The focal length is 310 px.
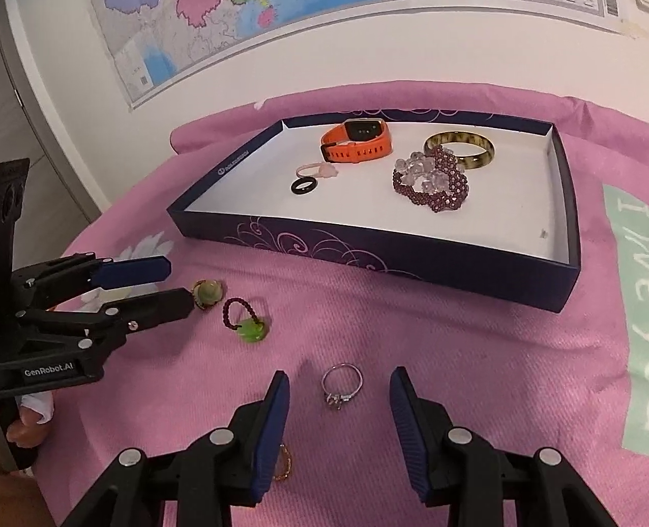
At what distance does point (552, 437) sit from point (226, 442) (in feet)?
0.377

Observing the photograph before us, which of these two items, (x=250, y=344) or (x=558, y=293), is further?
(x=250, y=344)

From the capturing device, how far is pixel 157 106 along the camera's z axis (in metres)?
0.576

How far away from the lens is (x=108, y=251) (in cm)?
31.8

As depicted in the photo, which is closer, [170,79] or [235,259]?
[235,259]

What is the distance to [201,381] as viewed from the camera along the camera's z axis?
148mm

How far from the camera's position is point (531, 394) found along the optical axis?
96mm

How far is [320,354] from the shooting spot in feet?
0.464

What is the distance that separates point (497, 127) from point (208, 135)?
1.584 feet

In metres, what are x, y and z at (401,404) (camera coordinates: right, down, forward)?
(0.026, 0.047, 0.095)

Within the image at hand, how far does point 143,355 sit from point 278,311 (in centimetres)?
9.9

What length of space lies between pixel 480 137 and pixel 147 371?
0.315m

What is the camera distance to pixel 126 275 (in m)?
0.187

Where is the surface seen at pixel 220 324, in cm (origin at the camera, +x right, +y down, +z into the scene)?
(-6.2, 3.5, 17.4)

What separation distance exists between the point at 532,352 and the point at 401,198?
0.136 metres

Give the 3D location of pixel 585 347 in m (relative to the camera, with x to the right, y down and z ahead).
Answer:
(0.117, 0.033, 0.100)

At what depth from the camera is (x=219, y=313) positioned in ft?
0.596

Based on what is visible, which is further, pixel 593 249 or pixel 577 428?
pixel 593 249

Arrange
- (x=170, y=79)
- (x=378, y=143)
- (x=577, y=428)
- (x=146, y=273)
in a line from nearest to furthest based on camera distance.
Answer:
(x=577, y=428) < (x=146, y=273) < (x=378, y=143) < (x=170, y=79)

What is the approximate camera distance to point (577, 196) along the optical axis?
0.168 metres

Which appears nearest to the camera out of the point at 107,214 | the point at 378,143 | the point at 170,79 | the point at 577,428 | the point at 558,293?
the point at 577,428

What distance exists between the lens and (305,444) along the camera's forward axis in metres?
0.111

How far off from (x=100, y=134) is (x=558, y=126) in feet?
3.908
